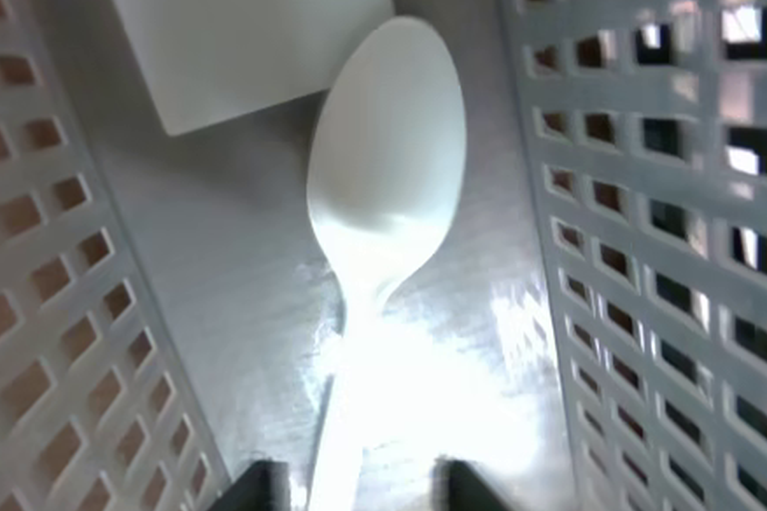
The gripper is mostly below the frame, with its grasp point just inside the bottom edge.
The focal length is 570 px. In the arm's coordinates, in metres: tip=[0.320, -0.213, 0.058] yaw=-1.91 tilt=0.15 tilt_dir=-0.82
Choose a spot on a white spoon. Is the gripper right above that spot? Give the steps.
White spoon: pixel (389, 137)
Going straight down, the gripper lands at: (332, 334)
Offset right in the picture ≈ 0.014 m
Offset up in the picture ≈ 0.054 m
Picture right, in the arm's axes = (cos(yaw), sin(yaw)) = (cos(-1.91), sin(-1.91)) = (-0.333, -0.943)
Picture up, in the arm's axes = (-sin(yaw), cos(yaw)) = (0.943, -0.333)
Move = offset right × picture right + offset up × picture up = 0.014 × (-0.333, -0.943) + 0.054 × (0.943, -0.333) = (0.046, -0.031) m
Target = tip + move = (0.320, -0.213) + (0.046, -0.031) = (0.366, -0.244) m
Distance to move = √(0.046² + (-0.031)²) = 0.055 m
Lined up (within 0.02 m)? 0.055 ≥ 0.02, so no
